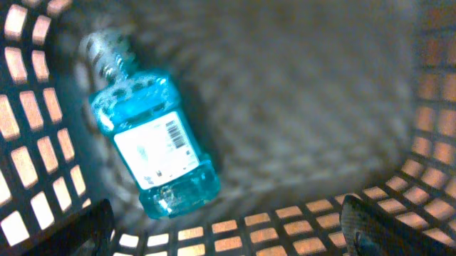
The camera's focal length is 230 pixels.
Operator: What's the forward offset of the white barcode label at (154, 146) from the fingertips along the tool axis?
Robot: 105 millimeters
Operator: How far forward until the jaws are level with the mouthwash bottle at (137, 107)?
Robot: 116 millimeters
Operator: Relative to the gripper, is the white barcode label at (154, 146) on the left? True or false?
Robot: true
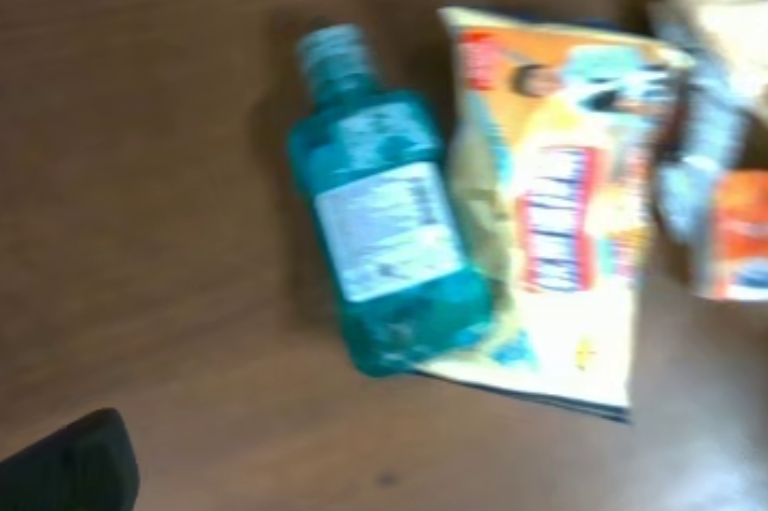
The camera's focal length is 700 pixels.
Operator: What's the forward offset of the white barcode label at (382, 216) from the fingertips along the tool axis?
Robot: 235 millimeters
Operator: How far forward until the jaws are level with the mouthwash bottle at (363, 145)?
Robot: 251 millimeters
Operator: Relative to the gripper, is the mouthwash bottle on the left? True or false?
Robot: true
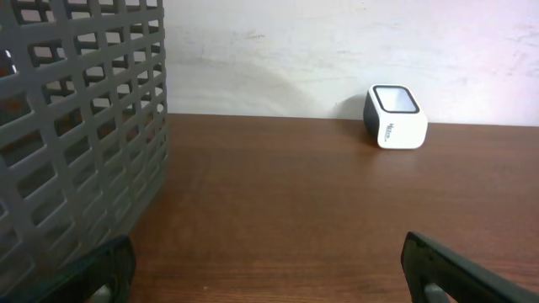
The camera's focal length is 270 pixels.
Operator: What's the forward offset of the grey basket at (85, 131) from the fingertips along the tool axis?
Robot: 117 millimeters
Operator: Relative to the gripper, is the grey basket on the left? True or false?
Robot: true
